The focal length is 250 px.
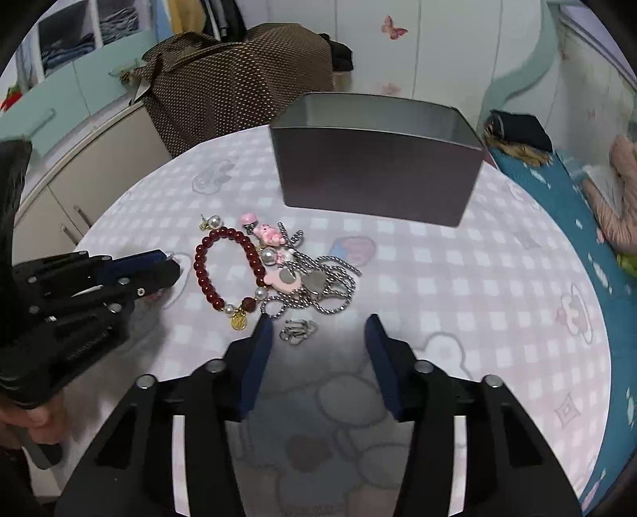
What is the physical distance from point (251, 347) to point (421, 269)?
113 millimetres

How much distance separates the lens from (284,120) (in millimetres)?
160

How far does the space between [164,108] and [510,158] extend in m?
1.376

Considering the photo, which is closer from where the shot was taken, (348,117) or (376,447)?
(376,447)

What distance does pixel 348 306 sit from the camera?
138 millimetres

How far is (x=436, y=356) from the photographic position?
113 millimetres

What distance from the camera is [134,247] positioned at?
7.20 inches

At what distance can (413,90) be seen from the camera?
0.956 metres

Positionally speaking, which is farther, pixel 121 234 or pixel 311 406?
pixel 121 234

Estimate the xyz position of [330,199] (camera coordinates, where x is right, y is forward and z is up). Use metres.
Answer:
(0.009, 0.178, 0.044)

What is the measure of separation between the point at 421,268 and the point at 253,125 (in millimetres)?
594

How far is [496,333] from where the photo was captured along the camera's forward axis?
4.51 inches

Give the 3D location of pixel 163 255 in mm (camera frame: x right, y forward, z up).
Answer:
(-117, 159, 2)

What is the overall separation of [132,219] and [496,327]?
33.6 centimetres

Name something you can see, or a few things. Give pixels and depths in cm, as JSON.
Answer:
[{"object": "small silver clasp", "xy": [297, 331], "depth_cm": 12.8}]

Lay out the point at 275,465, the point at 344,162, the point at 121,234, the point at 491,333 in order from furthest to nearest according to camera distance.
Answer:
the point at 121,234
the point at 344,162
the point at 491,333
the point at 275,465

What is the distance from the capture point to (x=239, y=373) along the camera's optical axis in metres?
0.076

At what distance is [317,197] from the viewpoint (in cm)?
18.0
